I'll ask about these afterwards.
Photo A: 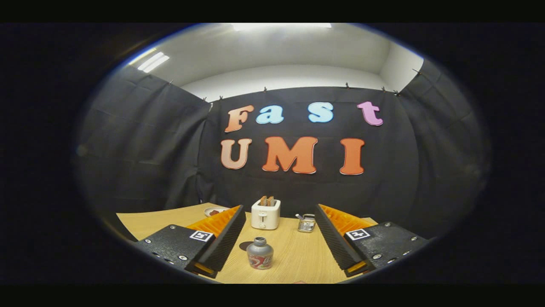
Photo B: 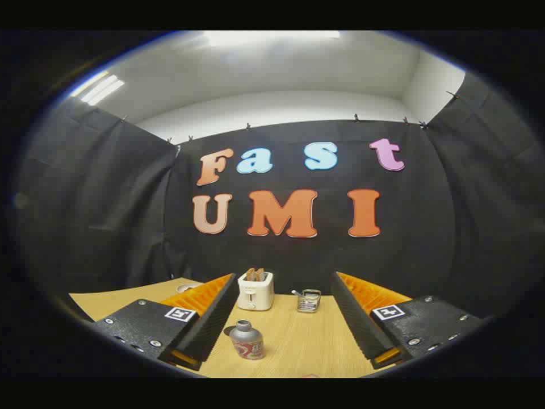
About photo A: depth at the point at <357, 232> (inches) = 3
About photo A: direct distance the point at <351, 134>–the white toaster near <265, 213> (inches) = 30
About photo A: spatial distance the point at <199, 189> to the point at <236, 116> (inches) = 31
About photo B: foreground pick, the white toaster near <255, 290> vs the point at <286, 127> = white toaster near <255, 290>
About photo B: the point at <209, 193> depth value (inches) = 42
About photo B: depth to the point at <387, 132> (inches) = 34
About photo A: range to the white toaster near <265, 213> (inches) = 25
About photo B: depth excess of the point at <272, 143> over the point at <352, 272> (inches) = 9
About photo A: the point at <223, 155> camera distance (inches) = 43
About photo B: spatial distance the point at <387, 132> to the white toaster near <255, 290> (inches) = 45
